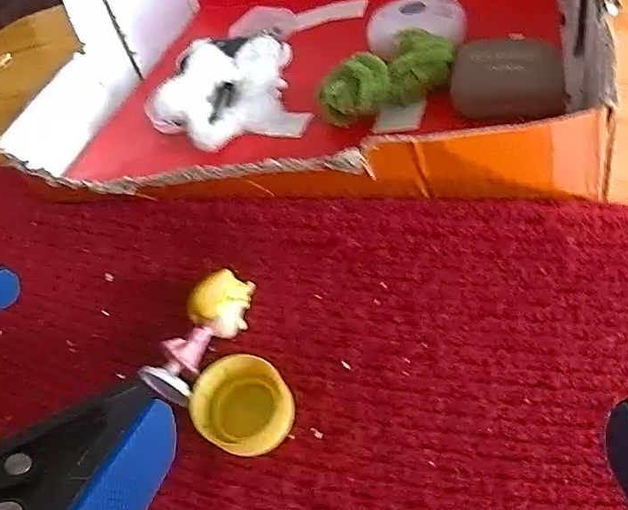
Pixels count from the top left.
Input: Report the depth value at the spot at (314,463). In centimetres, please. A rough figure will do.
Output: about 15 centimetres
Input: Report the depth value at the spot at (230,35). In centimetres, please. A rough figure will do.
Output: about 31 centimetres
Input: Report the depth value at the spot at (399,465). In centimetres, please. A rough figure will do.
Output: about 14 centimetres
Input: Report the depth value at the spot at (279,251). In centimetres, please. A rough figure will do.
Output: about 20 centimetres
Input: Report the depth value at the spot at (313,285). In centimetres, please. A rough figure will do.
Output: about 19 centimetres
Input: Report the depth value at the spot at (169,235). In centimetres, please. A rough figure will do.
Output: about 22 centimetres
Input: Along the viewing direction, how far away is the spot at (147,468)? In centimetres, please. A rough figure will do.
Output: about 10 centimetres
